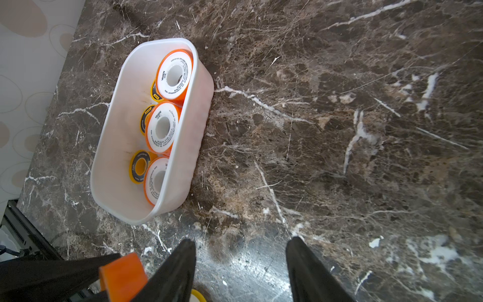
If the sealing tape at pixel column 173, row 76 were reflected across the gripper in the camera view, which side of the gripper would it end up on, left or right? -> right
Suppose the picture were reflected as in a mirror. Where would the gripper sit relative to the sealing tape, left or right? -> left
